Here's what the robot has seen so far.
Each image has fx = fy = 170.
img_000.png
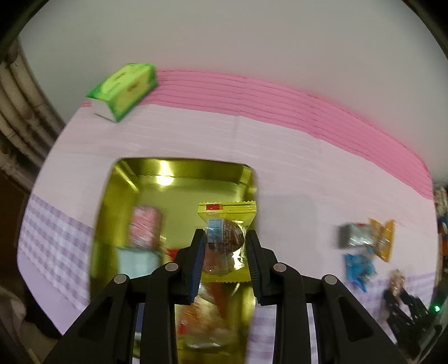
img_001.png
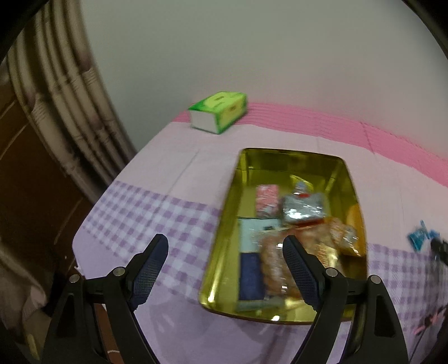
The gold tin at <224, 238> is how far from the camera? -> About 20.8 cm from the camera.
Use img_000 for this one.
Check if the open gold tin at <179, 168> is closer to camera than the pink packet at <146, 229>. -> no
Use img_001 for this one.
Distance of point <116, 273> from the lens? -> Somewhere near 6.6 cm.
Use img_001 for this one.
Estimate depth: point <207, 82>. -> 49.3 cm.
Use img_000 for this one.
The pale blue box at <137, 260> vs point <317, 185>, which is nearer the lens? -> The pale blue box at <137, 260> is closer to the camera.
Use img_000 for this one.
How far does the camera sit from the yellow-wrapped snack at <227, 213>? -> I'd estimate 11.6 cm.
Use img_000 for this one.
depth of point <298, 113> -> Depth: 30.5 cm.
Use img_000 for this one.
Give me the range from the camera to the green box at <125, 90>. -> Estimated at 24.4 cm.
